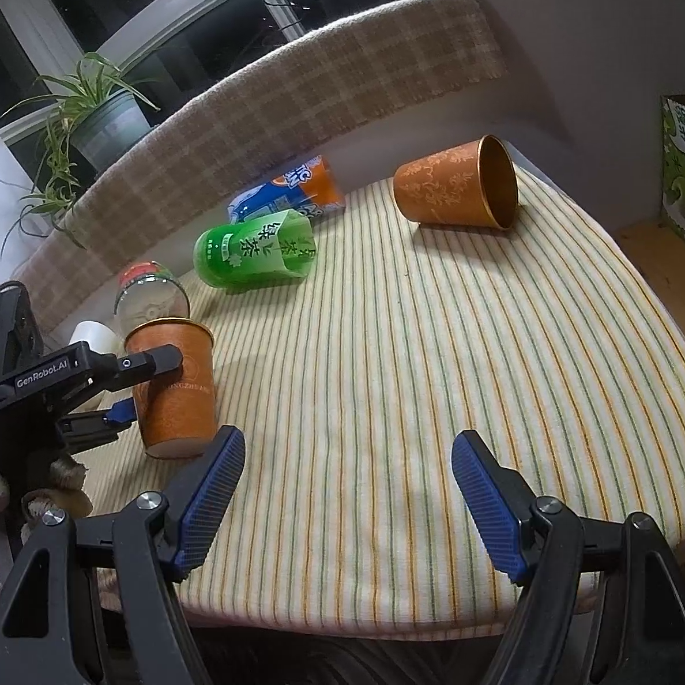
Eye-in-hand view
I'm curious how wide the green bottle is. ~6cm.
Which has the lower depth value, the green bottle or the cloth at (532, 337)? The cloth.
